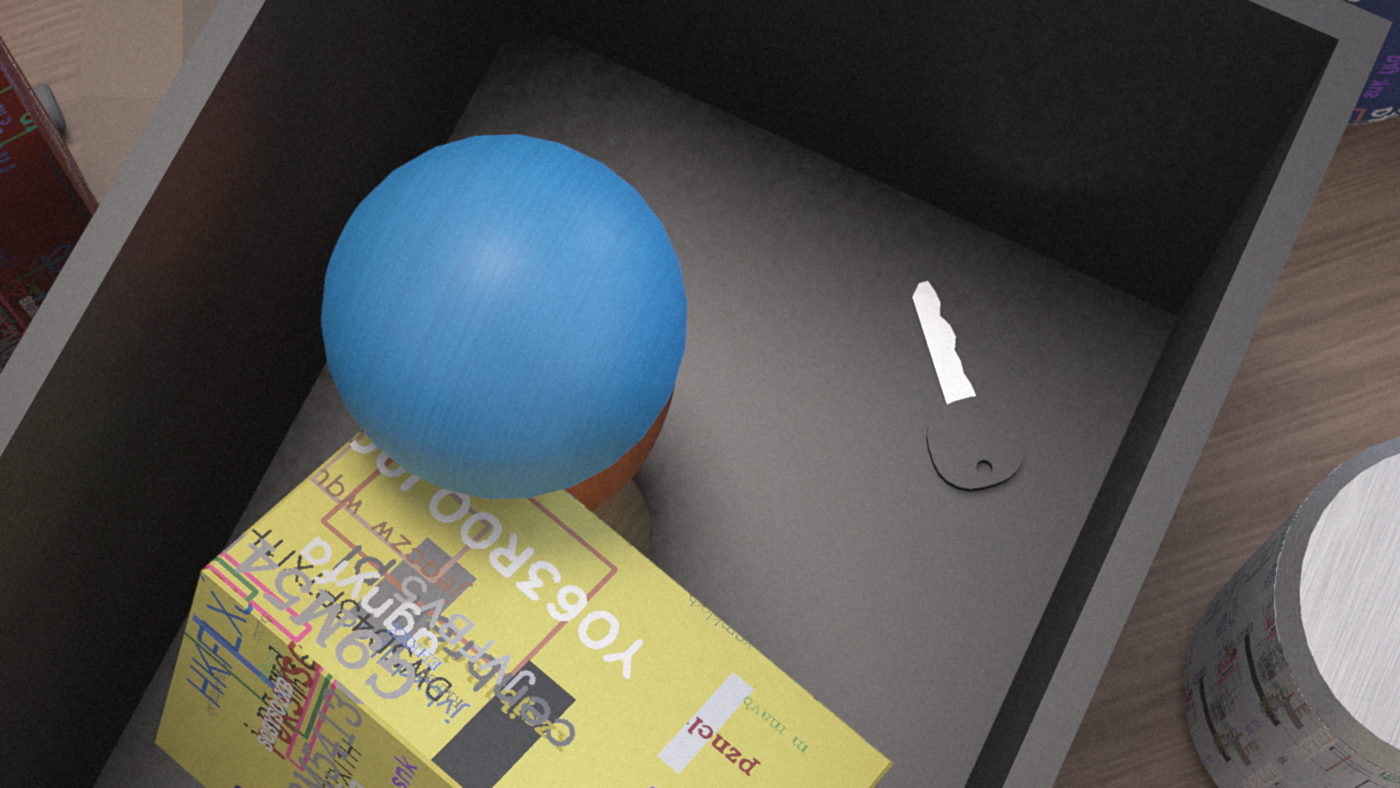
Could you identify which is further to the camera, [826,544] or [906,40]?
[826,544]

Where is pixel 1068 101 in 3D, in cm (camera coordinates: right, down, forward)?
(8.0, -6.4, 56.7)

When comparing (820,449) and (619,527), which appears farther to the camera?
(820,449)

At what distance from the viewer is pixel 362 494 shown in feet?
1.647

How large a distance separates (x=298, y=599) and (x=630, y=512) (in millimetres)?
129

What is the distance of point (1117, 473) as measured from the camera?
577 millimetres

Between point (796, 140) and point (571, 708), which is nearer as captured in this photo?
point (571, 708)

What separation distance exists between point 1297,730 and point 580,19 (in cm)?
25.2

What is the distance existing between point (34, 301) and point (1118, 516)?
0.767 ft

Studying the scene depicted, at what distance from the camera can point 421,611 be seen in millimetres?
492

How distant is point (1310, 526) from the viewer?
527 mm

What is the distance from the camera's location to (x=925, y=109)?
60.6 centimetres

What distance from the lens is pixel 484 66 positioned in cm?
66.4

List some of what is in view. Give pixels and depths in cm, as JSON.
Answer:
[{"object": "ball", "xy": [504, 316], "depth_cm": 45.8}]

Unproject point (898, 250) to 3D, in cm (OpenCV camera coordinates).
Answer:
(5.0, -3.6, 65.4)

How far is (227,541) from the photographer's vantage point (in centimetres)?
63.2

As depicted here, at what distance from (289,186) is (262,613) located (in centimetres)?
11.2

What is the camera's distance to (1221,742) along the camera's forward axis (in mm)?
594
